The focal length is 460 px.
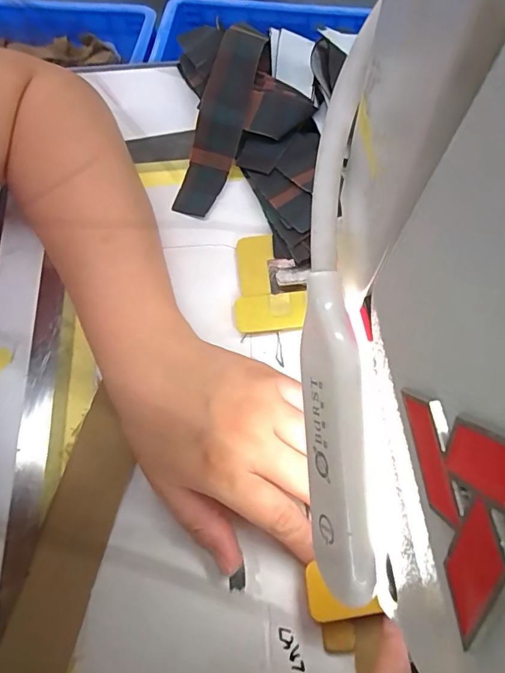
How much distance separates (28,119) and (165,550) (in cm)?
27.0

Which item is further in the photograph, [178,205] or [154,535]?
[178,205]

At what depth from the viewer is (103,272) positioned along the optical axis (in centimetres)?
25.9

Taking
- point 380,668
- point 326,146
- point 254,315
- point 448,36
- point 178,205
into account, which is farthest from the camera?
point 178,205

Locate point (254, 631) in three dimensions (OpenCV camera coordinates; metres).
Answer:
(0.001, 0.146, 0.243)

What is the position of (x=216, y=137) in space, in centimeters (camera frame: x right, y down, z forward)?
(-2.7, -15.0, 33.3)

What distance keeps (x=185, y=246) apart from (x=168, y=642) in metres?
0.230

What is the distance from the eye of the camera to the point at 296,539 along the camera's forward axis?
227 mm

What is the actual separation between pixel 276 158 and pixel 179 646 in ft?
0.994

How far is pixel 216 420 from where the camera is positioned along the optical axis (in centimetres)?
22.7

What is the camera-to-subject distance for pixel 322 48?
13.48 inches

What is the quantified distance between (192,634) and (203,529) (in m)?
0.052

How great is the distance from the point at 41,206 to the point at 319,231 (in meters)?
0.212

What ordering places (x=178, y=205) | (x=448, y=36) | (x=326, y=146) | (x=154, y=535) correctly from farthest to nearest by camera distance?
(x=178, y=205), (x=154, y=535), (x=326, y=146), (x=448, y=36)

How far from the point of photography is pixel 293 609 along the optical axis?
244 millimetres

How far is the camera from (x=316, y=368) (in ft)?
0.499

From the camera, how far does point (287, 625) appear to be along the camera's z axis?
0.242 meters

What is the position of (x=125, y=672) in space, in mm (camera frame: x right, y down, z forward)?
(-61, 161, 239)

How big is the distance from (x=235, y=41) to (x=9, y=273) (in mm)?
247

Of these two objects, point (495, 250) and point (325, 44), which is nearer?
point (495, 250)

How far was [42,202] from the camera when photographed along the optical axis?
0.931 ft

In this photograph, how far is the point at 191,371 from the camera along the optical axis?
240 millimetres

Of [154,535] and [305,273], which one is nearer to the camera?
[154,535]
